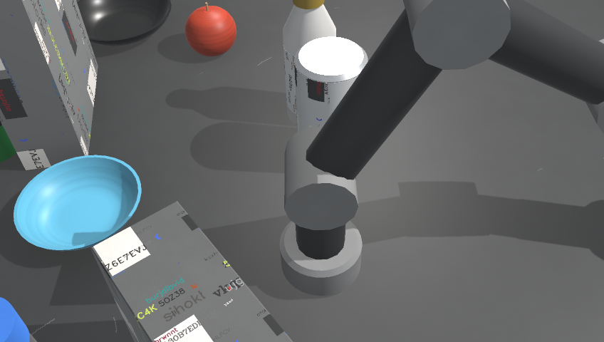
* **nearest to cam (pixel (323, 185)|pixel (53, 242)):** pixel (323, 185)
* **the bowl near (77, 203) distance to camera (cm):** 59.1
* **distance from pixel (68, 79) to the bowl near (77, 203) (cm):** 12.4
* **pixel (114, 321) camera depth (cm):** 50.6
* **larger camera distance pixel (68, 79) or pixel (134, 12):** pixel (134, 12)
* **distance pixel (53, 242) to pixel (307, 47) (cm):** 29.0
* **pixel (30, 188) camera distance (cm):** 57.9
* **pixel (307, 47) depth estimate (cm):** 55.5
